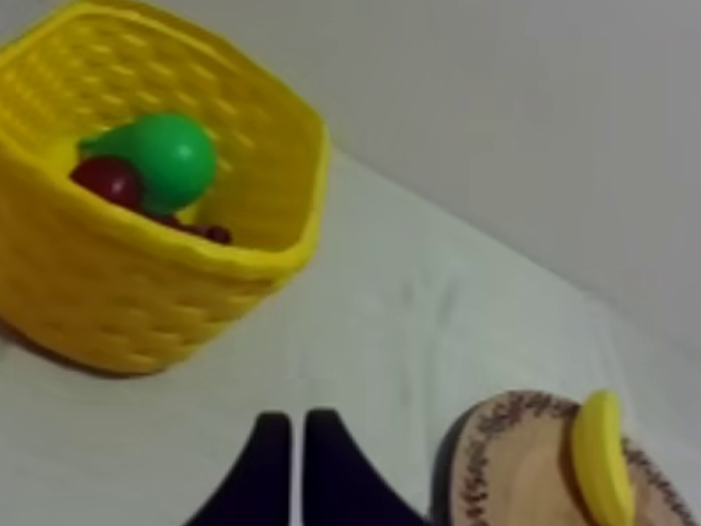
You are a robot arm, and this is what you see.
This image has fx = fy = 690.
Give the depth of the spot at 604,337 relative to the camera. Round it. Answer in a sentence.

The spot at 604,337 has a depth from the camera of 0.68 m.

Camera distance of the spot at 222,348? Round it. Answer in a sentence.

Seen from the camera, the spot at 222,348 lies at a depth of 0.40 m.

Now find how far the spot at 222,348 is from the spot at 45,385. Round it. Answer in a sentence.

The distance of the spot at 45,385 from the spot at 222,348 is about 0.12 m.

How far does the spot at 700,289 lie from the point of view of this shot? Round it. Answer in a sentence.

The spot at 700,289 appears at a camera distance of 0.75 m.

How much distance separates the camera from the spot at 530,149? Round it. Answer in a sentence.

The spot at 530,149 lies at roughly 0.68 m from the camera.

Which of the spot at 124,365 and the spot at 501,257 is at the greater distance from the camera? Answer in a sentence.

Between the spot at 124,365 and the spot at 501,257, the greater distance from the camera belongs to the spot at 501,257.

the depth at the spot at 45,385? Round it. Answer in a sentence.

The distance between the lens and the spot at 45,385 is 0.31 m.

